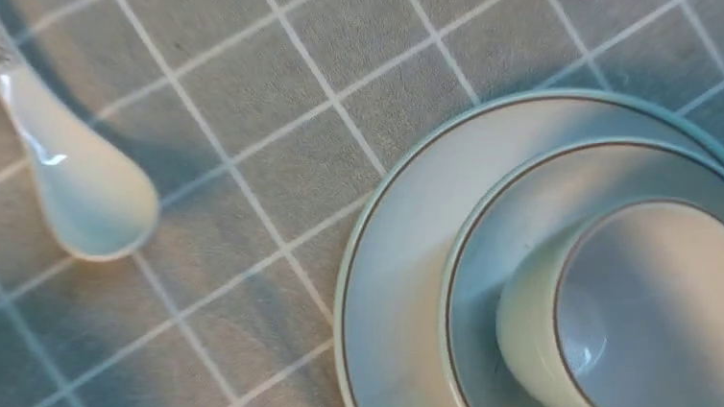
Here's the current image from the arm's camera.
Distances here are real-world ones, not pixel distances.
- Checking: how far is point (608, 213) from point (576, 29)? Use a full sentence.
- Going straight from point (608, 213) to point (576, 29) covers 5.2 inches.
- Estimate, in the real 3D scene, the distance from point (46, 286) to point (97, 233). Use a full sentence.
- Between point (46, 286) and point (97, 233), the distance is 1.1 inches.
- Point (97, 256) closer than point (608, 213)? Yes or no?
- no
